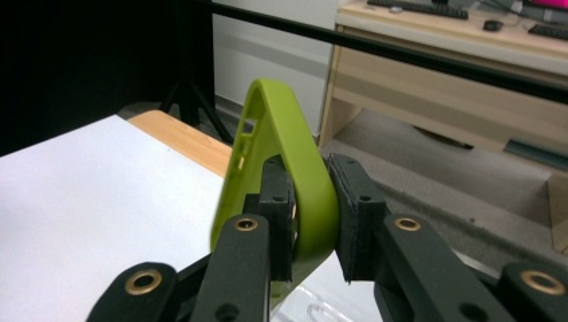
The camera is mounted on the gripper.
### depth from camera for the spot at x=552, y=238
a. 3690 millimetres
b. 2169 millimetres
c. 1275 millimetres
c. 1275 millimetres

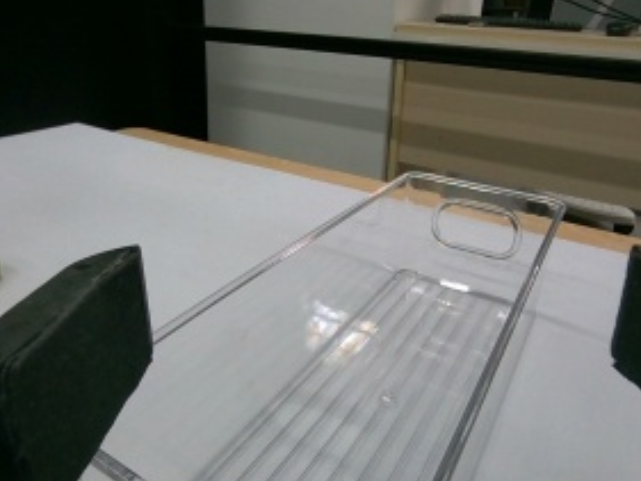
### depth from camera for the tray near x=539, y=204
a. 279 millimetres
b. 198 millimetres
a. 279 millimetres

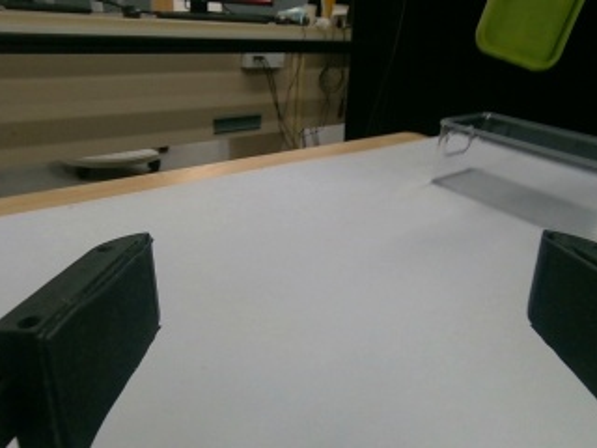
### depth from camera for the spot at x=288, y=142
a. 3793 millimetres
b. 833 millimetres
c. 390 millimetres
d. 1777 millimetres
d. 1777 millimetres

